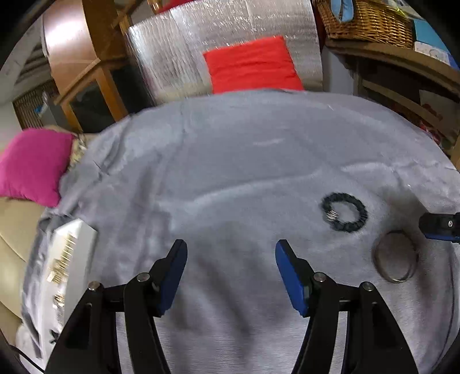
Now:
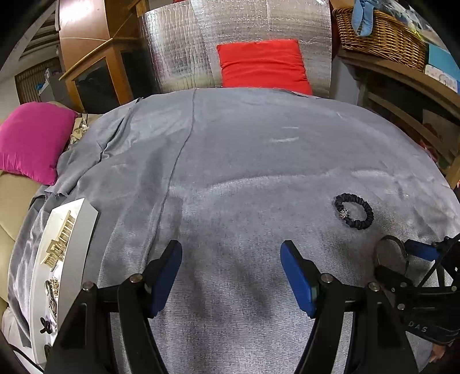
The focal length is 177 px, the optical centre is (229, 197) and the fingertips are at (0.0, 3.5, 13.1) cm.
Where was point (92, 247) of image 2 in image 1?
[91, 263]
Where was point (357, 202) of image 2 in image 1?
[348, 201]
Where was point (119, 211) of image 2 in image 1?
[113, 229]
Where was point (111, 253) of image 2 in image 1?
[107, 269]
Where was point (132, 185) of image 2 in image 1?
[125, 203]
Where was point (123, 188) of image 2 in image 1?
[116, 206]
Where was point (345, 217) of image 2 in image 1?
[333, 220]
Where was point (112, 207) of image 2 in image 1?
[106, 225]
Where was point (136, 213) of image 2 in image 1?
[127, 230]
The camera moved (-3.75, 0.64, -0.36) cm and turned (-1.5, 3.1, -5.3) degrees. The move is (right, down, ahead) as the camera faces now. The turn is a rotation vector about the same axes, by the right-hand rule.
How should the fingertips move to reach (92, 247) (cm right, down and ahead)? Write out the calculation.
In image 1: (91, 263)
Lens distortion: too large to triangulate
Estimated depth ≈ 20.6 cm
Right of the camera ≈ -21.3 cm
Down from the camera ≈ 7.8 cm
Offset = (right, down, depth) − fingertips = (-21.3, 7.8, 20.6) − (0.0, 3.5, 13.1) = (-21.3, 4.3, 7.5) cm
Would closing now pinch that exact spot? no
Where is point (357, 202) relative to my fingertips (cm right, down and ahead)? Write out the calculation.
In image 1: (348, 201)
Lens distortion: too large to triangulate
Estimated depth ≈ 19.3 cm
Right of the camera ≈ 17.3 cm
Down from the camera ≈ 0.7 cm
Offset = (right, down, depth) − fingertips = (17.3, 0.7, 19.3) − (0.0, 3.5, 13.1) = (17.3, -2.8, 6.2) cm
Would closing now pinch that exact spot? no
